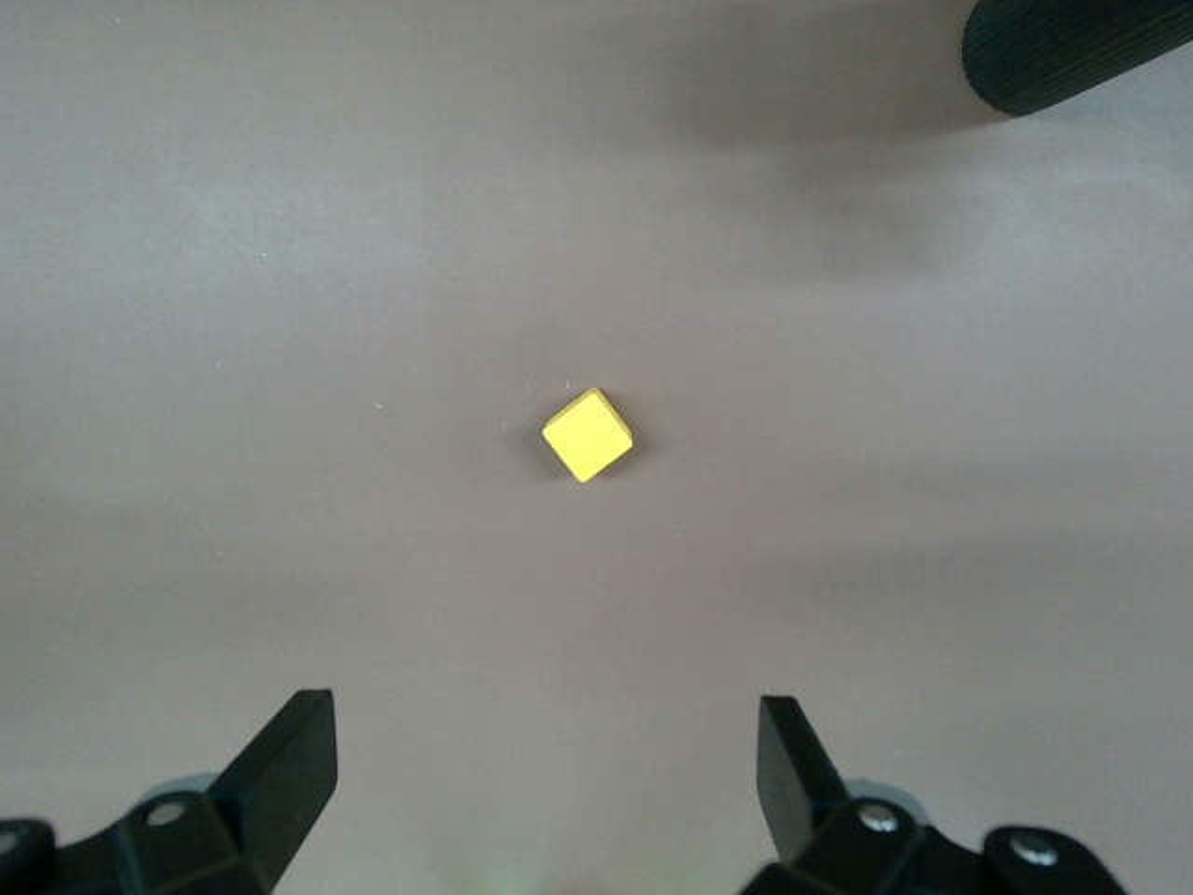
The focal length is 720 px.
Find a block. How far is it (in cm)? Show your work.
Pixel: (586, 433)
Edge pixels: (566, 406), (609, 462)
Size in pixels = √((609 − 566)² + (462 − 406)²) = 71 px
Physical size ≈ 5.2 cm
Depth = focal length × physical size / size in pixels = 720 × 5.2 / 71 = 52.7 cm
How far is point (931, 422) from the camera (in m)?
0.57
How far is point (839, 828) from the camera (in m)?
0.10
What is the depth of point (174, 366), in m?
0.57
